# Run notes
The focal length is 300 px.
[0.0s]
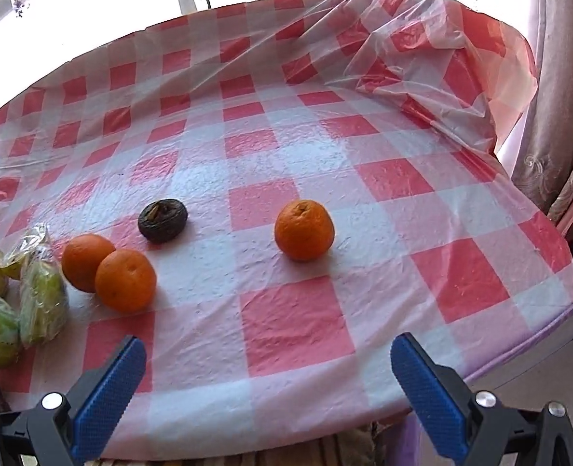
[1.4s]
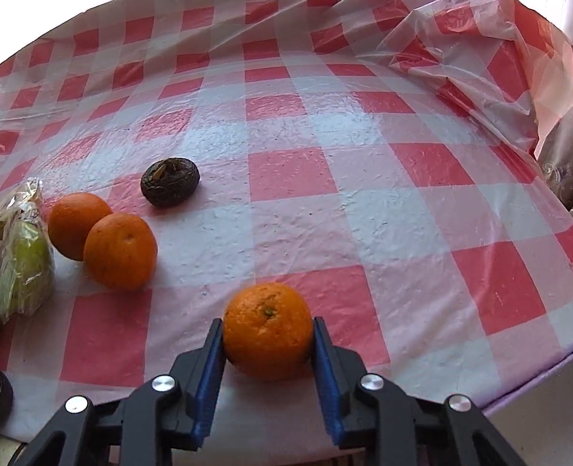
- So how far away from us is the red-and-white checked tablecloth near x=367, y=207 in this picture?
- 18.1cm
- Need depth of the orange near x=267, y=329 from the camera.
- 9.7cm
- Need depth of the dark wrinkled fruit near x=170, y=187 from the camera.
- 17.9cm
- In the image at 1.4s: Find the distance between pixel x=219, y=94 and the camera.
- 31.2cm
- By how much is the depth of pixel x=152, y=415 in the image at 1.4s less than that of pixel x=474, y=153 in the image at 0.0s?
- 19.2cm
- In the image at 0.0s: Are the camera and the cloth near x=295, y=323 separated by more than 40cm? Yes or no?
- No
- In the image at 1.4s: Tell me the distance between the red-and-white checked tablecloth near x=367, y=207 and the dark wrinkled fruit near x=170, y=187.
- 12.5cm
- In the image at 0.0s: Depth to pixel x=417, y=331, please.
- 14.7cm
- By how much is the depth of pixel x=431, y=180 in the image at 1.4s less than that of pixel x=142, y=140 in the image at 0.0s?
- 18.7cm
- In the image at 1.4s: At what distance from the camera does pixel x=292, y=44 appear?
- 42.2cm
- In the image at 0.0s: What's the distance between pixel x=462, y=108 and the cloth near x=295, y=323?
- 27.3cm
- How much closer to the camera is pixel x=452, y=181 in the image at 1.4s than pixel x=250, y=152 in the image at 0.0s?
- 10.7cm
